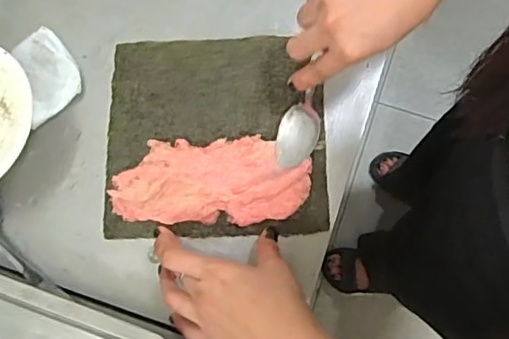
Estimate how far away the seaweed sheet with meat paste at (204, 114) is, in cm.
47.4
